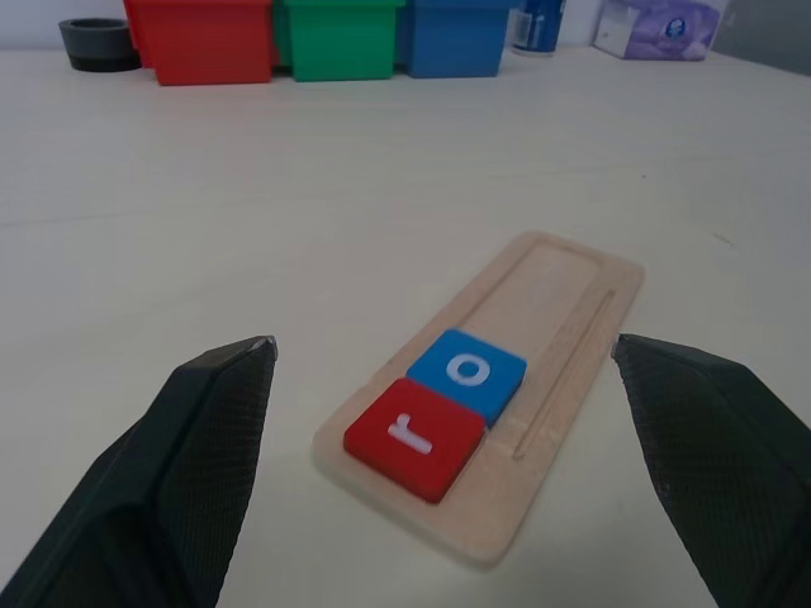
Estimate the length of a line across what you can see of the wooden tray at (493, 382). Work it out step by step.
Actual size ≈ 6.1 cm
Edges: (411, 339), (571, 423)
Size in pixels = √((571 − 411)² + (423 − 339)²) = 181 px
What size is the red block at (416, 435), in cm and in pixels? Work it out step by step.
Actual size ≈ 3.2 cm
Edges: (370, 407), (462, 464)
Size in pixels = √((462 − 370)² + (464 − 407)²) = 108 px
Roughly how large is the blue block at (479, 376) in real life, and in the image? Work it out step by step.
Actual size ≈ 3.2 cm
Edges: (431, 347), (511, 396)
Size in pixels = √((511 − 431)² + (396 − 347)²) = 94 px
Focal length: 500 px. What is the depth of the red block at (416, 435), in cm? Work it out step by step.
Distance = focal length × actual size ÷ size in pixels = 500 × 3.2 ÷ 108 = 14.8 cm
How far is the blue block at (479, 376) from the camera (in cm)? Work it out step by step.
Distance = focal length × actual size ÷ size in pixels = 500 × 3.2 ÷ 94 = 17.0 cm
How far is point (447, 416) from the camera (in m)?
0.15
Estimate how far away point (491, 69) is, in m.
0.53
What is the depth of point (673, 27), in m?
0.67
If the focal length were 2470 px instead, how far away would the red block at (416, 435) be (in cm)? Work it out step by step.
Distance = focal length × actual size ÷ size in pixels = 2470 × 3.2 ÷ 108 = 73.2 cm
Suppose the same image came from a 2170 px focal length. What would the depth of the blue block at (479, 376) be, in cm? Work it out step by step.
Distance = focal length × actual size ÷ size in pixels = 2170 × 3.2 ÷ 94 = 73.9 cm
